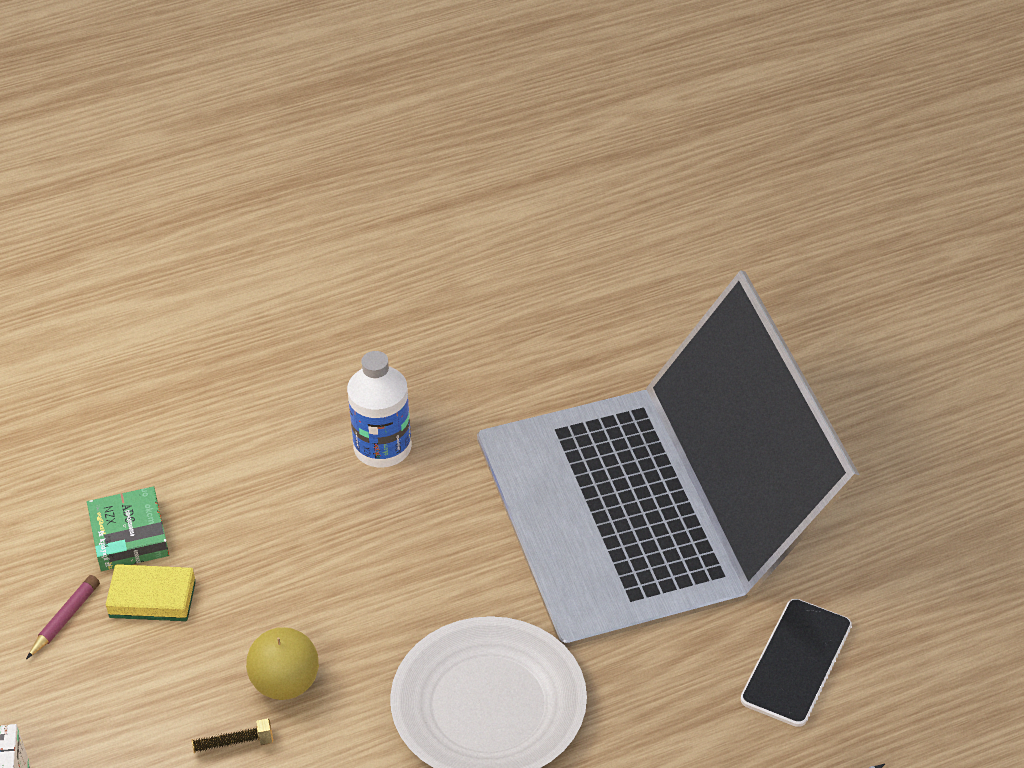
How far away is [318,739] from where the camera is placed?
2169 mm

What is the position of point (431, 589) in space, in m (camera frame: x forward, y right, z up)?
(2.299, -0.089, -0.227)

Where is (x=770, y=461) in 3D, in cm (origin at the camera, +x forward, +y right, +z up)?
(228.2, 28.3, -8.5)

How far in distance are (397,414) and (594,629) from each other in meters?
0.339

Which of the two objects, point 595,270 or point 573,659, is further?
point 595,270

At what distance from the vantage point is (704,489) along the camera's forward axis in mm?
2362

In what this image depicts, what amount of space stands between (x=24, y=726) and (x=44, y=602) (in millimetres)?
161

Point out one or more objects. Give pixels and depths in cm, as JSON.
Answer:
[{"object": "plate", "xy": [488, 695], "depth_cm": 219.9}, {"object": "phone", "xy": [796, 662], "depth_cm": 221.6}]

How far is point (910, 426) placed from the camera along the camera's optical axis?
8.042ft

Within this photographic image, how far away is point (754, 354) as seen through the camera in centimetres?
233.6

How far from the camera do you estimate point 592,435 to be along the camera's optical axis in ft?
7.977

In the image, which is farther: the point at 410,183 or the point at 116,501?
the point at 410,183

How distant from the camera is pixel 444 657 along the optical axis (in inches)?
87.62

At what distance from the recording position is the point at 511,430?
8.004 ft

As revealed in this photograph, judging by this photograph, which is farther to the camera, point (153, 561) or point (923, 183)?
point (923, 183)

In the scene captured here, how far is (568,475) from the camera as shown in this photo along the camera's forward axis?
239.2 centimetres

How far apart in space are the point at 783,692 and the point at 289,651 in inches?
20.44

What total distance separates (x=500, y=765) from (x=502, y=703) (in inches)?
3.21
